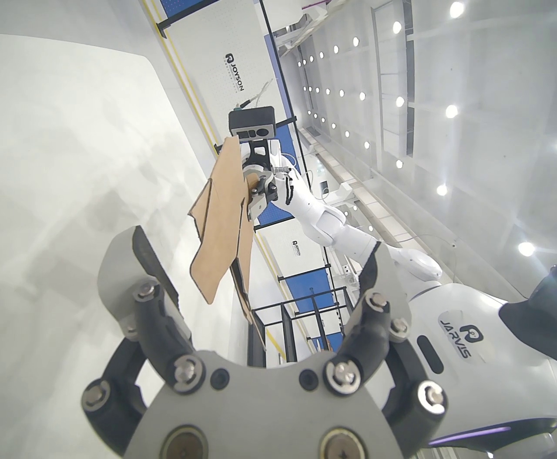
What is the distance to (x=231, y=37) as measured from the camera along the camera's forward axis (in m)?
2.181

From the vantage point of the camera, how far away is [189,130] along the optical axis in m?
2.243

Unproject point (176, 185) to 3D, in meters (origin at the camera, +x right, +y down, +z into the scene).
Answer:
(-0.195, -0.103, 0.446)

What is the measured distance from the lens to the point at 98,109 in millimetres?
278

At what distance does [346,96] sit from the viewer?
5.837 metres

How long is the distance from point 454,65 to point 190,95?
160.02 inches

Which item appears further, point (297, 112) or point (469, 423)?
point (297, 112)

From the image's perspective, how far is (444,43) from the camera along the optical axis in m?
2.966

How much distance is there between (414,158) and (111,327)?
18.726 feet

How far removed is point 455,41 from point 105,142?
4899 millimetres

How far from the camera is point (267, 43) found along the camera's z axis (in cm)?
225.3

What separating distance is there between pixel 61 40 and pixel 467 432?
6.422 feet

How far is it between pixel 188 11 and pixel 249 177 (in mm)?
2983

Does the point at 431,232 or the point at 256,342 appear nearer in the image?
the point at 256,342

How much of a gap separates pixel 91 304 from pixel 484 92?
4.704m

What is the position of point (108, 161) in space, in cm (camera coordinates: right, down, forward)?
(-21.9, -9.9, 27.8)

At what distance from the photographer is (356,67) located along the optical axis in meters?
5.027

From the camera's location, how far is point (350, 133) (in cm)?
620.8

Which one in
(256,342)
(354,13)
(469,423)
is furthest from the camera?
(354,13)

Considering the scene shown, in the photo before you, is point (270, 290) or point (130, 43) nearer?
point (130, 43)

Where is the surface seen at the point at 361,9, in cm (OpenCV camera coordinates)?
(207.7, -487.7, 411.8)

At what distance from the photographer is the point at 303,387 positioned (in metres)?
0.055

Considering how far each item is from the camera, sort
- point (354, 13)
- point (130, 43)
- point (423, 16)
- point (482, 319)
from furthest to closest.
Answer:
point (354, 13), point (423, 16), point (130, 43), point (482, 319)
